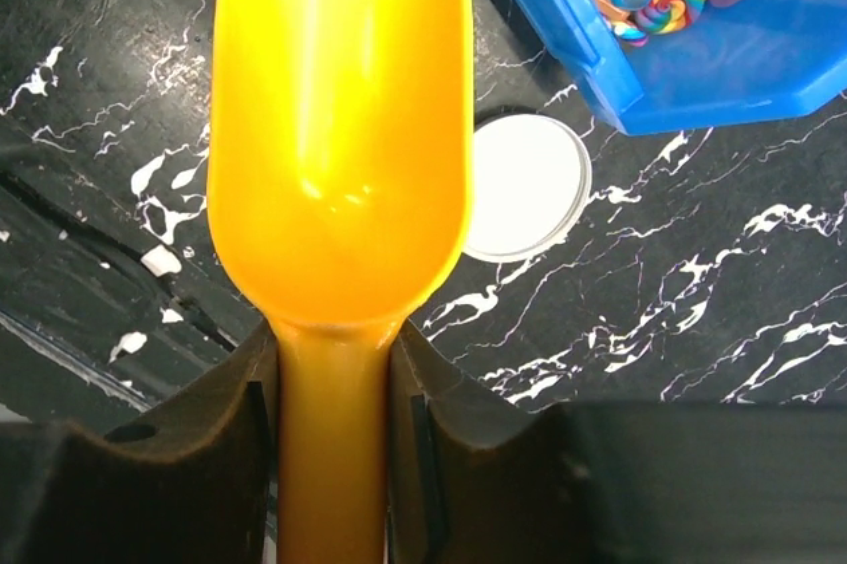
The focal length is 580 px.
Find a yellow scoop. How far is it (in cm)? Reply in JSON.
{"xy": [345, 20], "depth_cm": 14.3}
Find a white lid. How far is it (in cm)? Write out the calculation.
Position in the image: (530, 154)
Endpoints: (523, 259), (536, 115)
Size in pixels = √((536 − 523)² + (259 − 115)²) = 145 px
True size ≈ 8.2 cm
Depth = focal length × true size ÷ size in pixels = 580 × 8.2 ÷ 145 = 32.8 cm
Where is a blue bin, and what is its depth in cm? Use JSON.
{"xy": [771, 54], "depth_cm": 21.7}
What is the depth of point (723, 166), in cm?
33.4
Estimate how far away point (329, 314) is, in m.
0.118
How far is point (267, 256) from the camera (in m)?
0.131
